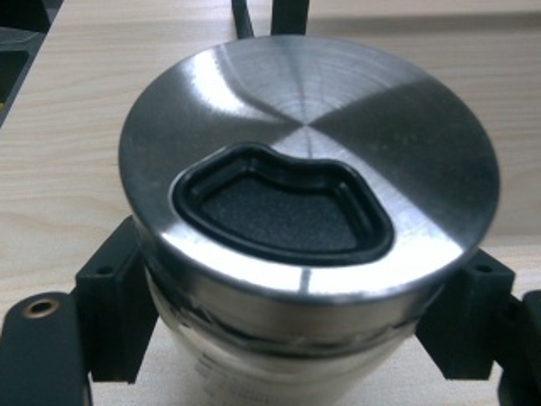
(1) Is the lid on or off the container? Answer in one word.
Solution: On
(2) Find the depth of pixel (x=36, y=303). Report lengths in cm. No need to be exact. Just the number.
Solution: 7
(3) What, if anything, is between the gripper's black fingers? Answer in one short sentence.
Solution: A clear container with a round metal lid is between the fingers.
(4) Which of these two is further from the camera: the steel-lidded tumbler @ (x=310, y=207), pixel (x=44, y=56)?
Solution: pixel (x=44, y=56)
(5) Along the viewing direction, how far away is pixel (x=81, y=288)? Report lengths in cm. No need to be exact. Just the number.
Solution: 7
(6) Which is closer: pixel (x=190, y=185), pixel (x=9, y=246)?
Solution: pixel (x=190, y=185)
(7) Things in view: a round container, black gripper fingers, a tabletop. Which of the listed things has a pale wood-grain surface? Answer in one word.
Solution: Tabletop
